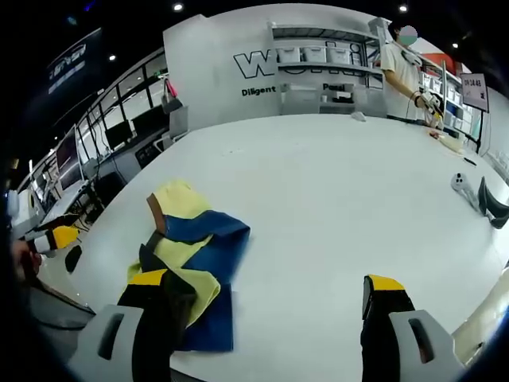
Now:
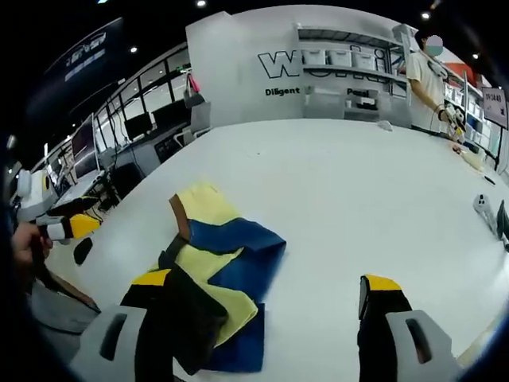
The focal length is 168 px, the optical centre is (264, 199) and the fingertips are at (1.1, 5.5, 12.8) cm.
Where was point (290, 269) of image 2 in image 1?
[256, 253]
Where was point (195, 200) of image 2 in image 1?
[169, 197]
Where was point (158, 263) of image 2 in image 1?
[139, 256]
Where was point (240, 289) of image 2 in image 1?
[207, 270]
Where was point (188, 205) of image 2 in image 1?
[164, 202]
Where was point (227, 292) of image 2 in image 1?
[195, 273]
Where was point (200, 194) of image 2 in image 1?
[174, 191]
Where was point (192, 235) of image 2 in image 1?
[168, 229]
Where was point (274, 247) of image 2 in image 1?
[239, 233]
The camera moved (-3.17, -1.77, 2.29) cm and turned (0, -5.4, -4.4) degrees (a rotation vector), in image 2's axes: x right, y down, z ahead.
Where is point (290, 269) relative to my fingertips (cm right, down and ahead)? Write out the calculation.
Same point in image 1: (256, 253)
Lens distortion: too large to triangulate
Depth by eye ≈ 21.2 cm
Right of the camera ≈ 3.6 cm
Down from the camera ≈ 9.5 cm
Offset = (right, down, depth) − fingertips = (3.6, 9.5, 21.2) − (1.1, 5.5, 12.8) = (2.5, 4.0, 8.4) cm
Between the fingers? no
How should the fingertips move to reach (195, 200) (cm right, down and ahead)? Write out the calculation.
Same point in image 1: (169, 197)
Lens distortion: too large to triangulate
Depth by eye ≈ 27.7 cm
Right of the camera ≈ -12.1 cm
Down from the camera ≈ 0.2 cm
Offset = (right, down, depth) − fingertips = (-12.1, 0.2, 27.7) − (1.1, 5.5, 12.8) = (-13.2, -5.3, 14.9) cm
Between the fingers? no
